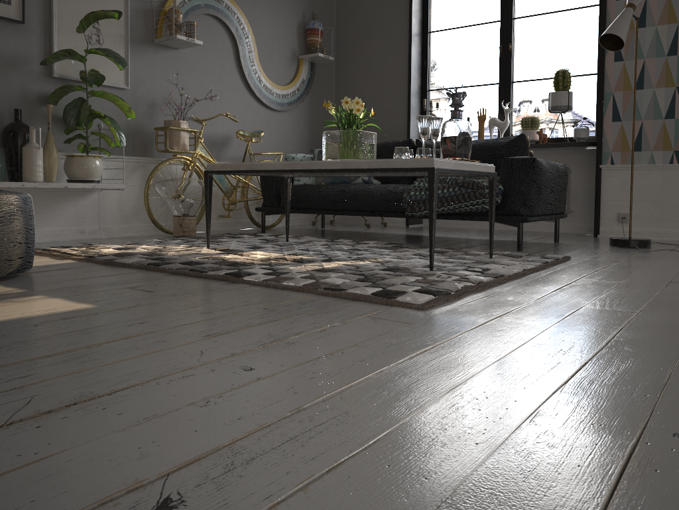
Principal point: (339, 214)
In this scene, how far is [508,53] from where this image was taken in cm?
551

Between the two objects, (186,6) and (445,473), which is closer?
(445,473)

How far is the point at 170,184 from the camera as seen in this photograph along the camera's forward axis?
4.10 m

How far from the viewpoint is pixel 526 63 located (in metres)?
36.0

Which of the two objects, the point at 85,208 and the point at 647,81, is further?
the point at 647,81

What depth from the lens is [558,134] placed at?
35.0m

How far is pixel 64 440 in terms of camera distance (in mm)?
845

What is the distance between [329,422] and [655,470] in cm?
46

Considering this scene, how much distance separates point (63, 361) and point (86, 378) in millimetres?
143

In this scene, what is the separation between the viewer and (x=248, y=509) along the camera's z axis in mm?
668

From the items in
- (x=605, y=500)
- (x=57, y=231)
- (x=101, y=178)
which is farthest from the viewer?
(x=101, y=178)

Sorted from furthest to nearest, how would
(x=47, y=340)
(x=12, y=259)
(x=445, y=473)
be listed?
(x=12, y=259), (x=47, y=340), (x=445, y=473)

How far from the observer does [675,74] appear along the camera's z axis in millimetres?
4545

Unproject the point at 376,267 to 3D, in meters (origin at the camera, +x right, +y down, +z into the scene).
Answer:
(0.16, 0.24, 2.60)

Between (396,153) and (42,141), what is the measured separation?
241cm

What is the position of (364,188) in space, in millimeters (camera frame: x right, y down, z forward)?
(183, -190, 4308)

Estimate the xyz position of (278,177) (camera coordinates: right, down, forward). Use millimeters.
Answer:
(-496, -304, 4797)

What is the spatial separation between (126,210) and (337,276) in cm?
263

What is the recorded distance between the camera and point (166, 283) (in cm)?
224

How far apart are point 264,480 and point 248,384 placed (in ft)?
1.20

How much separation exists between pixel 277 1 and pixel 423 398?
5.25m

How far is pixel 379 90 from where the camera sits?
20.0 ft

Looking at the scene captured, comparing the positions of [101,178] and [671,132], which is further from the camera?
[671,132]
